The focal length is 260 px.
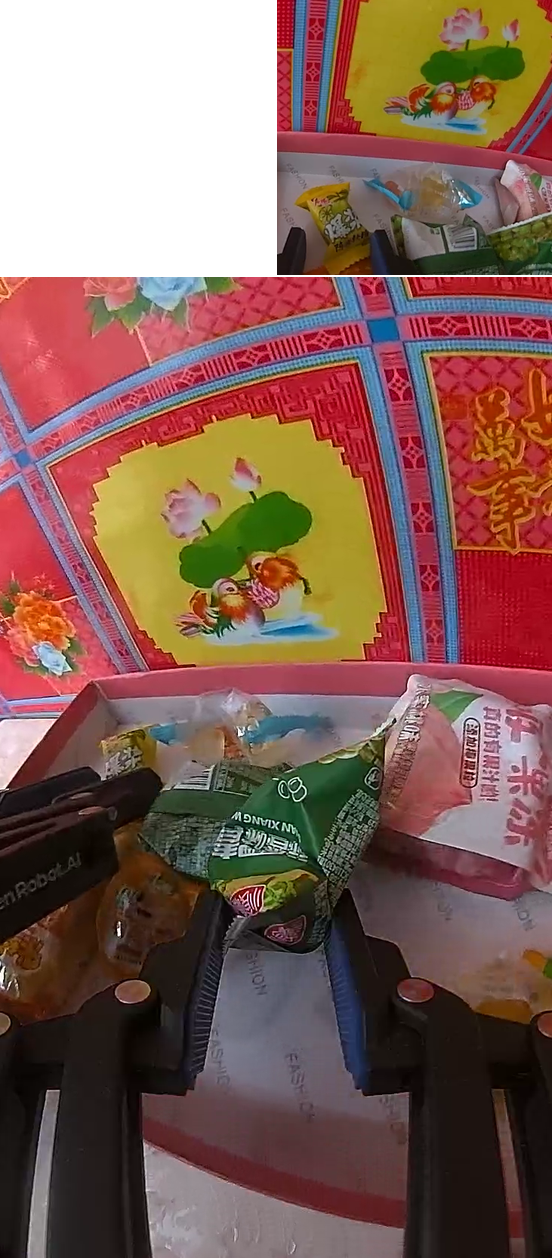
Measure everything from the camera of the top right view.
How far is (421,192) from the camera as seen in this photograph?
13.5cm

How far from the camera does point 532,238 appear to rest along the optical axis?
13.5 cm

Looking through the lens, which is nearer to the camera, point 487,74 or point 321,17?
point 321,17

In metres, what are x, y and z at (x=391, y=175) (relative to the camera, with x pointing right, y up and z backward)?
(-0.014, -0.023, -0.153)

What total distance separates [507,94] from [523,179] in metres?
0.059

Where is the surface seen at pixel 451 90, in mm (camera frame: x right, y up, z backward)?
(21, 26, -138)

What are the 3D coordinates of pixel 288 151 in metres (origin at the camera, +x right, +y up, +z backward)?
(-0.071, -0.007, -0.131)

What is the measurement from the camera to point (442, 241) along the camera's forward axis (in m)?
0.113

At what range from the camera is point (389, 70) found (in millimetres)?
122

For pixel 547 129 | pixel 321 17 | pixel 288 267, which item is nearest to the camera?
pixel 288 267

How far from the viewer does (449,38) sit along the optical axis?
116 mm

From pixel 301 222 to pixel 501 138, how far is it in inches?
5.54

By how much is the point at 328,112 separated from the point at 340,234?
6.4 cm

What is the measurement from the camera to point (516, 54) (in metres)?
0.129

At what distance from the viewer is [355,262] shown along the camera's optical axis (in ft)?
0.339

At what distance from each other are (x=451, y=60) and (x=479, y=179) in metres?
0.098

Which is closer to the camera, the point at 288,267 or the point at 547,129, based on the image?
the point at 288,267

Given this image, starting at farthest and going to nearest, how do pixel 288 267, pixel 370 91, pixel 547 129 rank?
pixel 547 129 → pixel 370 91 → pixel 288 267

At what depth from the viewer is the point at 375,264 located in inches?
3.81

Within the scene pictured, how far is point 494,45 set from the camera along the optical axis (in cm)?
12.3

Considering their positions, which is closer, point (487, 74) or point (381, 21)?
point (381, 21)

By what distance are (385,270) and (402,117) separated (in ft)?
0.277

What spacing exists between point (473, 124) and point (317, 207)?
0.343 feet
